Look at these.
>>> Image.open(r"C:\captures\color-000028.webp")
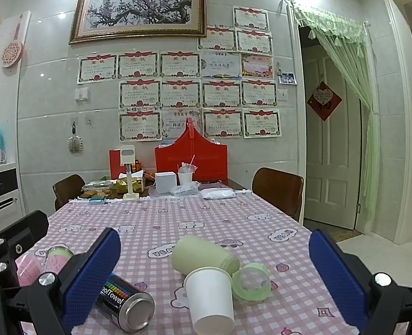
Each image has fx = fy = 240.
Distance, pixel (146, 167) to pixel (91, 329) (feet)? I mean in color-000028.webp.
~4.2 ft.

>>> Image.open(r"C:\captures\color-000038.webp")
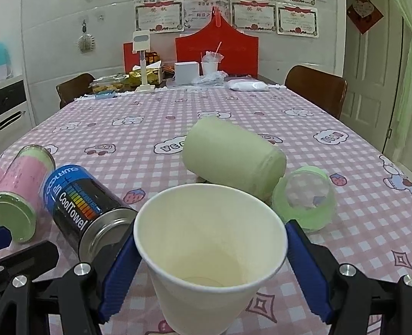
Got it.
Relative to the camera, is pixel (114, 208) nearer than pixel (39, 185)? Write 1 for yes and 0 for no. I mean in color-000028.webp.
1

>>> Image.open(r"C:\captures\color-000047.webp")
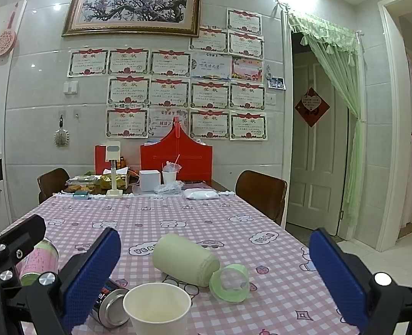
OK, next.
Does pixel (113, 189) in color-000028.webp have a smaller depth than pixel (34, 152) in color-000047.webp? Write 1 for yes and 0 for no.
1

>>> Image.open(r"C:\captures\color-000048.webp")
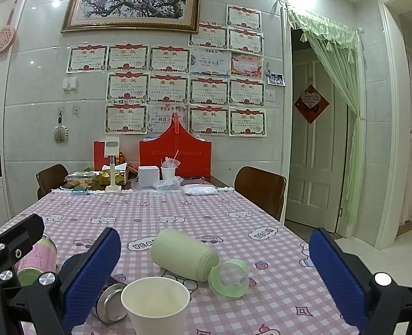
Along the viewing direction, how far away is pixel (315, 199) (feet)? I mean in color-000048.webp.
~7.7 ft.

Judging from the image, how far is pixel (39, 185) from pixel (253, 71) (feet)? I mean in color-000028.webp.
~5.7 ft.

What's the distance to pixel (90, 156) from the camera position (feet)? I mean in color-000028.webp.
~4.7 ft.

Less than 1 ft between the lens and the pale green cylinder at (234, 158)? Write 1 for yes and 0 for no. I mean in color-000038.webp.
1

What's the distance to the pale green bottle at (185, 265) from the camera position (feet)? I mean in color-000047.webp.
~1.2 ft.

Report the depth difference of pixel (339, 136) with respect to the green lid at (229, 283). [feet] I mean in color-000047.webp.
~5.5 ft.

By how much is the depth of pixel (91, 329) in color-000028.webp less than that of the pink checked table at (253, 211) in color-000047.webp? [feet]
1.8 ft.

